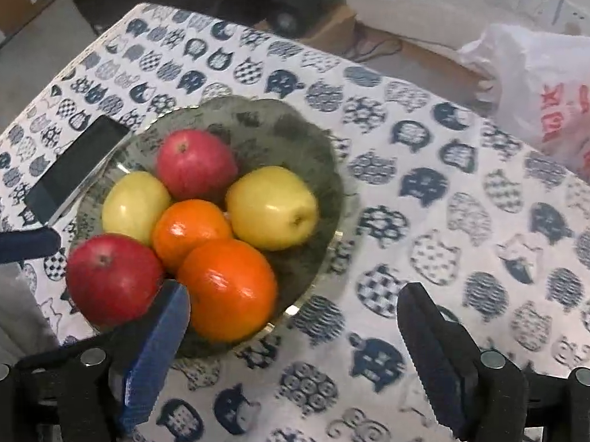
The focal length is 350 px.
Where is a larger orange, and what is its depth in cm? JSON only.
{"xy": [231, 283], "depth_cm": 20.5}
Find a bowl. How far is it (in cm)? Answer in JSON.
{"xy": [263, 130], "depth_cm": 36.0}
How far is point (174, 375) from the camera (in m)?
0.244
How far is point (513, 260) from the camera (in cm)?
24.3
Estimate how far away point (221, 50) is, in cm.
42.4
